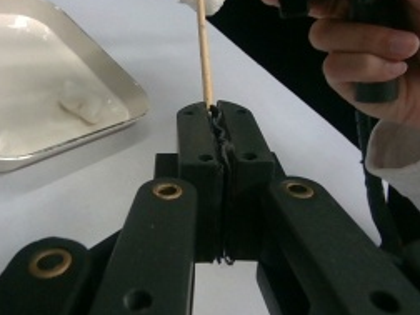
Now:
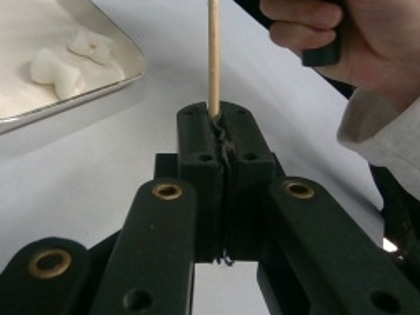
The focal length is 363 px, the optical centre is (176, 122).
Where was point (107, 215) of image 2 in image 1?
hidden
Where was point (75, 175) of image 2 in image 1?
[83, 209]
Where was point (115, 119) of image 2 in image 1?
[120, 156]
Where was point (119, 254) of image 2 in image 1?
on the gripper
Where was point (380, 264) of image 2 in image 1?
on the gripper
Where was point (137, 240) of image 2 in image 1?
on the gripper
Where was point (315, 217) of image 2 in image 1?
on the gripper
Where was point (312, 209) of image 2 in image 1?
on the gripper
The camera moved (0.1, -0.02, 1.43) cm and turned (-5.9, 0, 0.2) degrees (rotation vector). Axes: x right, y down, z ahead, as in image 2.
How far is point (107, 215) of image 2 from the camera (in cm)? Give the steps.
Same point in image 1: hidden, so can't triangulate
Depth ≈ 17.9 cm
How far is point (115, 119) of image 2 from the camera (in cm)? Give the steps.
Same point in image 1: (120, 156)
Lens distortion: small
Corrected for the turn = (120, 156) rotated by (5.9, 0, -0.2) degrees = (120, 119)
Disparity in x = 120 - 115 = 5 px, too small to triangulate
Depth ≈ 23.0 cm
